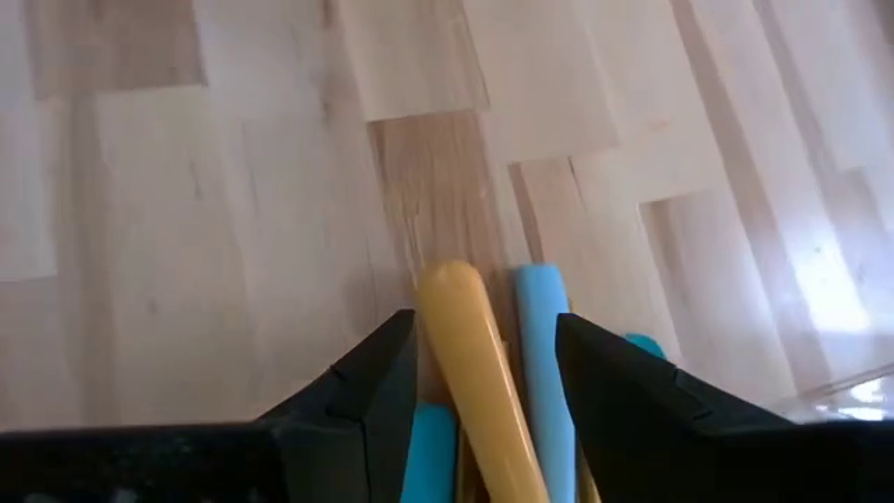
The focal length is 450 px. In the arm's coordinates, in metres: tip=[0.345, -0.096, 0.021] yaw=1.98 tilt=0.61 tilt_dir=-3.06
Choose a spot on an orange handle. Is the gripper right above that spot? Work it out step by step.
Orange handle: at (454, 305)
Where the gripper would land: (482, 329)
Gap right in the picture: about -0.007 m
Gap up in the picture: about 0.006 m
Picture right, in the arm's axes = (cos(yaw), sin(yaw)) = (cos(1.98), sin(1.98)) = (-0.398, 0.917)
Picture up, in the arm's axes = (-sin(yaw), cos(yaw)) = (-0.917, -0.398)
Move = gap right * picture right + gap up * picture up = -0.007 * (-0.398, 0.917) + 0.006 * (-0.917, -0.398) = (-0.003, -0.009) m
Goal = tip + move = (0.345, -0.096) + (-0.003, -0.009) = (0.342, -0.105) m
Distance to move = sqrt((-0.003)^2 + (-0.009)^2) = 0.009 m
Lined up (within 0.02 m)? 0.009 < 0.02, so yes
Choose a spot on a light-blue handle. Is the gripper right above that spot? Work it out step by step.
Light-blue handle: at (541, 295)
Where the gripper would land: (482, 329)
Gap right in the picture: about 0.022 m
Gap up in the picture: about 0.011 m
Picture right, in the arm's axes = (cos(yaw), sin(yaw)) = (cos(1.98), sin(1.98)) = (-0.398, 0.917)
Picture up, in the arm's axes = (-sin(yaw), cos(yaw)) = (-0.917, -0.398)
Move = gap right * picture right + gap up * picture up = 0.022 * (-0.398, 0.917) + 0.011 * (-0.917, -0.398) = (-0.019, 0.016) m
Goal = tip + move = (0.345, -0.096) + (-0.019, 0.016) = (0.326, -0.080) m
Distance to move = sqrt((-0.019)^2 + 0.016^2) = 0.025 m
Lined up (within 0.02 m)? 0.025 >= 0.02, so no
